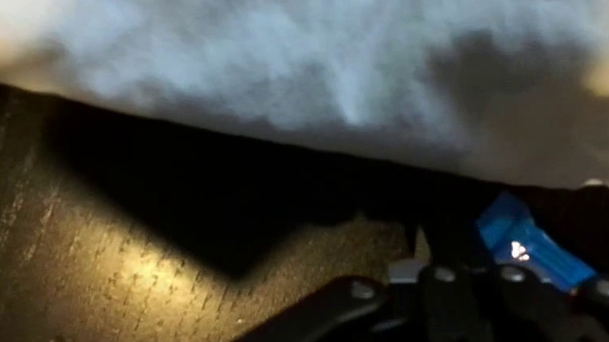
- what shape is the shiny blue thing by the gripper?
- long and narrow, like a small bar
- At what distance from the camera does the point at (47, 230) appear? [cm] Tell me briefly.
- That's 15.9 cm.
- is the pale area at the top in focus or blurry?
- blurry
- Does the camera see the point at (433, 160) from a shorter distance than the point at (553, 291)? Yes or no?
- No
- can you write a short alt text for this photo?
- a dark gripper over a brown wood-grain surface, close to a shiny wrapped item, with a blurry pale area across the top.
- i need the depth for the shiny blue-wrapped candy bar near (542, 252)
[cm] Tell me briefly.
- 17.9 cm.
- So how far is the point at (47, 230) from the shiny blue-wrapped candy bar near (542, 252)? [cm] Tell me briefly.
- I get 14.3 cm.
